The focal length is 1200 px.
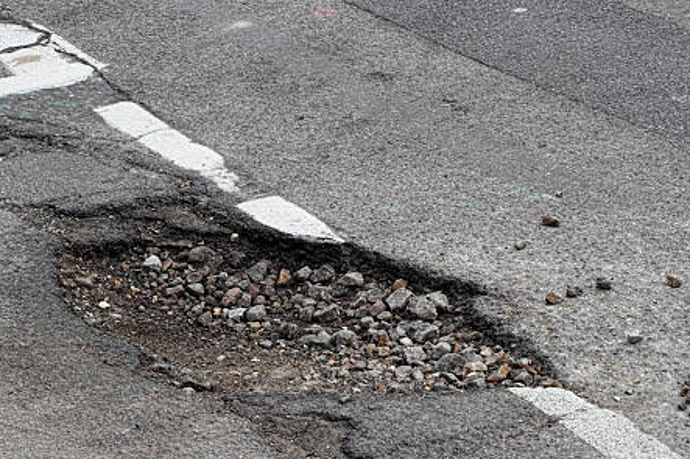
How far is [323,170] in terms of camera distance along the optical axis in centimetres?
637

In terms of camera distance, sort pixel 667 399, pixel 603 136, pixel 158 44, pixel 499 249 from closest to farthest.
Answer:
pixel 667 399
pixel 499 249
pixel 603 136
pixel 158 44

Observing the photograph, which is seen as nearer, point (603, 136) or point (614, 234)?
point (614, 234)

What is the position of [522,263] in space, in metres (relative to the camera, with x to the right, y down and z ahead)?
(0.80, 0.16, 5.42)

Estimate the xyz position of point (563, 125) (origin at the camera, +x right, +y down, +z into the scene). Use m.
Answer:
(1.25, -0.60, 6.90)

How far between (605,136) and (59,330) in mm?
3333

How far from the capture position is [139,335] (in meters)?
5.04

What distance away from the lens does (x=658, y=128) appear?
6.81 meters

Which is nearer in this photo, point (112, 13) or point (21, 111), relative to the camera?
point (21, 111)

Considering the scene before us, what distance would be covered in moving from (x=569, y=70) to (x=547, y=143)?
3.58 feet

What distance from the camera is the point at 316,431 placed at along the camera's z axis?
436 centimetres

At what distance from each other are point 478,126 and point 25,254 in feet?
8.95

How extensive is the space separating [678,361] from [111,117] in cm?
369

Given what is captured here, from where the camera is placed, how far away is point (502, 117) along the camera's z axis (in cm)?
701

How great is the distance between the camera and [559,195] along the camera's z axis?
6.10 m

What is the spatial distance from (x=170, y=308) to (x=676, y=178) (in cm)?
275

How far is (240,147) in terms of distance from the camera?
21.8 feet

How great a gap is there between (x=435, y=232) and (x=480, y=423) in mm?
1529

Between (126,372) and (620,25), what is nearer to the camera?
(126,372)

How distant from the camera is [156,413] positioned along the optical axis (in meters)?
4.46

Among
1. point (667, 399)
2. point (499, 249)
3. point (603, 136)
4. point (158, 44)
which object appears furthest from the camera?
point (158, 44)

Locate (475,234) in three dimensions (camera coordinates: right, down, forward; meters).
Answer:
(0.62, 0.02, 5.69)

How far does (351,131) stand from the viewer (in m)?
6.84
